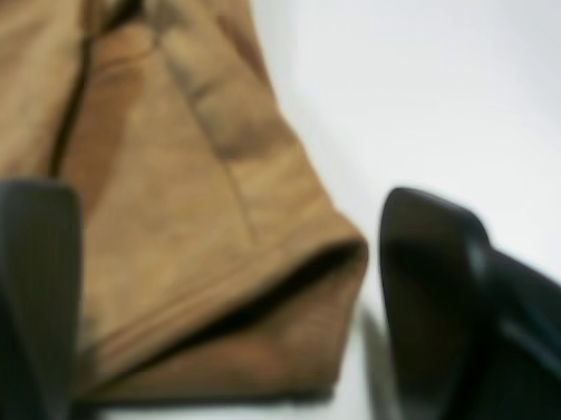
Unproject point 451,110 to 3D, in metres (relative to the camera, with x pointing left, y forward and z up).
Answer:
(-0.045, 0.174, 0.026)

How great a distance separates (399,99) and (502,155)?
0.032 metres

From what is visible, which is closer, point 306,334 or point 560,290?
point 560,290

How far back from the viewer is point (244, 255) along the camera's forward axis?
0.477 ft

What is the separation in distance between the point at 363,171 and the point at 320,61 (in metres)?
0.040

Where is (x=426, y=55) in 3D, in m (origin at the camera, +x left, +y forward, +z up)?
(-0.041, 0.183, 0.043)

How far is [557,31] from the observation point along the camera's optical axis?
0.588ft

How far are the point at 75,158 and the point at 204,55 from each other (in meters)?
0.046

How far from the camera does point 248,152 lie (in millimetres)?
165

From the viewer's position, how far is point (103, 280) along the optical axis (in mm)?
157

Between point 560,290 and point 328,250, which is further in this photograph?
point 328,250

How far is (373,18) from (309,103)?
34 millimetres

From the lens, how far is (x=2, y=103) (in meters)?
0.158

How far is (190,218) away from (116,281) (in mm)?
25

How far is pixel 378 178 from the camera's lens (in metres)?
0.168

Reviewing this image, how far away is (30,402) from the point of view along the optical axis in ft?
0.274

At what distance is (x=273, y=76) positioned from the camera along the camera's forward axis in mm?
190

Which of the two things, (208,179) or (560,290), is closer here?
(560,290)

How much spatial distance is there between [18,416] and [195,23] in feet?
0.421

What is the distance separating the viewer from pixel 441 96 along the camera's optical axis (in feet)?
0.579

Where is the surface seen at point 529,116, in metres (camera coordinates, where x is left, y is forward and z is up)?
(-0.064, 0.169, 0.024)
